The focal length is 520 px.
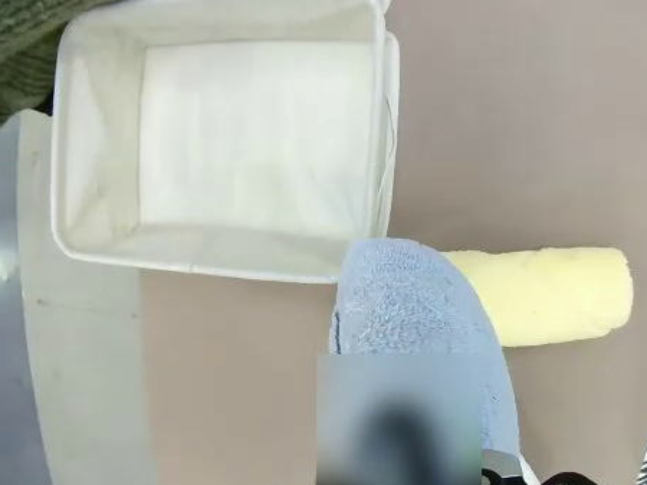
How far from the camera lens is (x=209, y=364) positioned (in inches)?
22.25

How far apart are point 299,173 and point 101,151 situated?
0.641 ft

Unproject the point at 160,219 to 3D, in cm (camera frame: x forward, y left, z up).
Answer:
(54.5, 17.6, 2.6)

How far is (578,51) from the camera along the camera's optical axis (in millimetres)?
441

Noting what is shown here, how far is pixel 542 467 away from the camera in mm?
506

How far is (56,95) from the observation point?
0.406 meters

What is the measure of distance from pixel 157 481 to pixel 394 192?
1.552ft

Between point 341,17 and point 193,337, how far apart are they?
367 millimetres

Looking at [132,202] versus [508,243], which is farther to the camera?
[132,202]

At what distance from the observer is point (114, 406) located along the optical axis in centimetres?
165.4

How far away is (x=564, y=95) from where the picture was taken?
17.75 inches

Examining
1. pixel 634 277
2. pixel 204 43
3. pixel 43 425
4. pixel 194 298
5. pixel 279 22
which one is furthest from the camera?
pixel 43 425

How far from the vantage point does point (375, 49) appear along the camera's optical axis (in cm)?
35.4

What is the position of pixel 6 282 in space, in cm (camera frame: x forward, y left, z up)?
(169.2, 118.3, -12.7)

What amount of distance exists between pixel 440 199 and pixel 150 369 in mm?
382

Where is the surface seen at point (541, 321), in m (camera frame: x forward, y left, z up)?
(0.415, -0.186, -0.066)

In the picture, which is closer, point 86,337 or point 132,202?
point 132,202

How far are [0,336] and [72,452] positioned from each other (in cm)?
52.9

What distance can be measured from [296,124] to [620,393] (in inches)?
17.32

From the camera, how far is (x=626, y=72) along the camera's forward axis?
17.07 inches

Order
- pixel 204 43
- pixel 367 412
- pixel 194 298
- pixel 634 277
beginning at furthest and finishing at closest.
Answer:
pixel 194 298 → pixel 204 43 → pixel 634 277 → pixel 367 412

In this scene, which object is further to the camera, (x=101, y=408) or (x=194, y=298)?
(x=101, y=408)

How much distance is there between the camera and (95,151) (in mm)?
458
